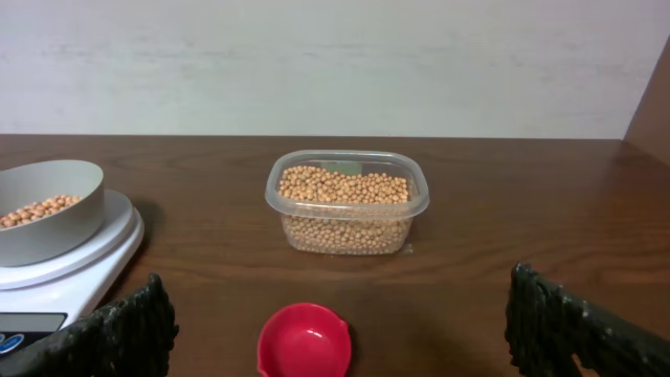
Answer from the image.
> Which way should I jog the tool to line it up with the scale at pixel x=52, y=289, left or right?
left
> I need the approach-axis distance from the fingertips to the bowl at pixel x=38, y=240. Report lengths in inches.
6.0
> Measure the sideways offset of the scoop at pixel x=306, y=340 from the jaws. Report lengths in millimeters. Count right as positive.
-20
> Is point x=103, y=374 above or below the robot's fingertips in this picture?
Below
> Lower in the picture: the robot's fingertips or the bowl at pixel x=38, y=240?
The robot's fingertips
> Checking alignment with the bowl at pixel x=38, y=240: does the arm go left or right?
left
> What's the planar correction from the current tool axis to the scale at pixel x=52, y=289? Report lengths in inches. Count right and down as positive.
(-9.3, 4.9)
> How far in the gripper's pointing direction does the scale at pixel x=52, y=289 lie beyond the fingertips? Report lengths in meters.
0.148
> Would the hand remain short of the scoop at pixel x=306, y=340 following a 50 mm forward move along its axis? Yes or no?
Yes
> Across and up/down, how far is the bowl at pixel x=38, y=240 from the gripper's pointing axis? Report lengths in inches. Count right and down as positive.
(-9.2, 3.1)
